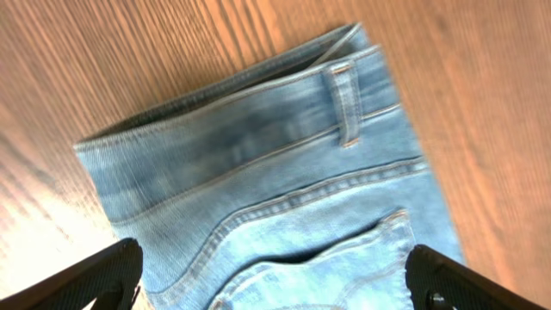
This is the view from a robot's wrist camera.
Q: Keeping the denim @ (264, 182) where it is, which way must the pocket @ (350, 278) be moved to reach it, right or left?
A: Left.
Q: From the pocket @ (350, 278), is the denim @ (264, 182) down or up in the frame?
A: Up.
